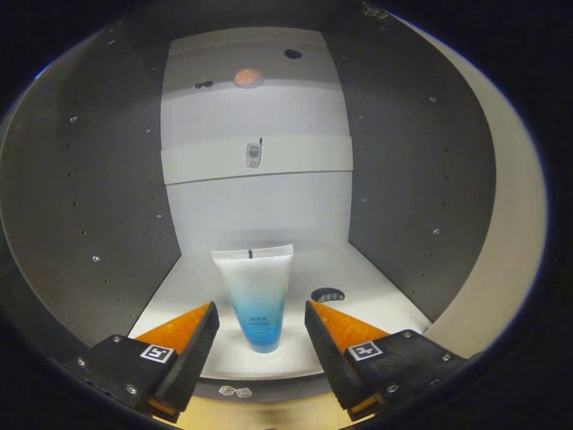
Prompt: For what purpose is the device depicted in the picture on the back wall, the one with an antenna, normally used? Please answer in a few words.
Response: Making telephone calls

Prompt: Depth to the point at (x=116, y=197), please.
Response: 16.0 centimeters, roughly.

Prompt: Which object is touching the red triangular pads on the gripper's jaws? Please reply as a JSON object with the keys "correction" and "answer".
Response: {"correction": "The triangular pads on the gripper's jaws are orange, not red.", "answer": "No object appears to be gripped; the jaws are open on either side of a white and blue tube."}

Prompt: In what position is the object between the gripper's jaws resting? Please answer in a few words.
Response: Upright, with the crimped end up

